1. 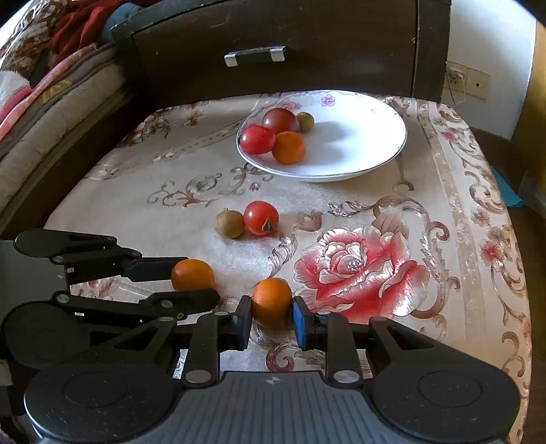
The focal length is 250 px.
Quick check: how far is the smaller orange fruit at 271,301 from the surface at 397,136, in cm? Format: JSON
{"answer_cm": 20.5}
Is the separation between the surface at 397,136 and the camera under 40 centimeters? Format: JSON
{"answer": true}
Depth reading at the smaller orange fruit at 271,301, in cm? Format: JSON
{"answer_cm": 13.5}
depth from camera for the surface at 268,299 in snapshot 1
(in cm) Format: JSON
{"answer_cm": 13.6}
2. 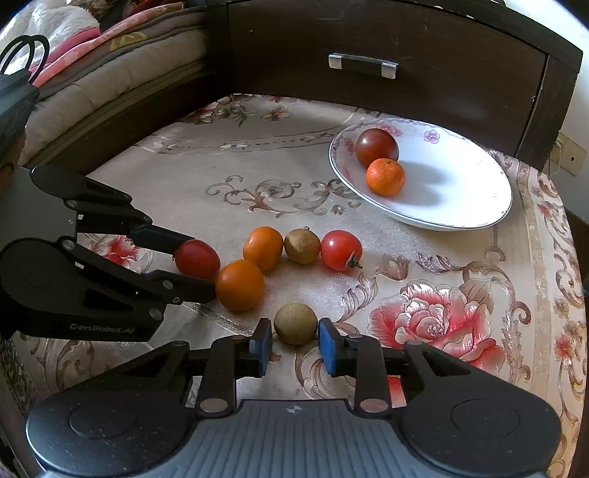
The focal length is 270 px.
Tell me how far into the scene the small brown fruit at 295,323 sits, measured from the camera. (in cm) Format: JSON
{"answer_cm": 14.5}
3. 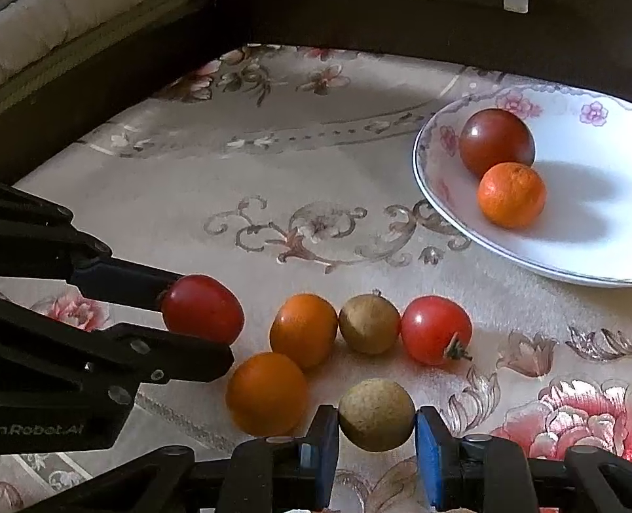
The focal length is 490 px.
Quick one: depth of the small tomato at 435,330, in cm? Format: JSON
{"answer_cm": 18.8}
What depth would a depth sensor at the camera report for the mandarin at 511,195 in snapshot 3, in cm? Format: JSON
{"answer_cm": 22.3}
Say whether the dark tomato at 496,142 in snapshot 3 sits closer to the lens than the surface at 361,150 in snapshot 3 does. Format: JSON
{"answer": true}
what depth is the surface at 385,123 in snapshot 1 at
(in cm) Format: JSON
{"answer_cm": 24.5}
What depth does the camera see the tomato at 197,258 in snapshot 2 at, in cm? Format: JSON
{"answer_cm": 18.3}
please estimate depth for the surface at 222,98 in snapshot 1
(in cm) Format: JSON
{"answer_cm": 37.7}
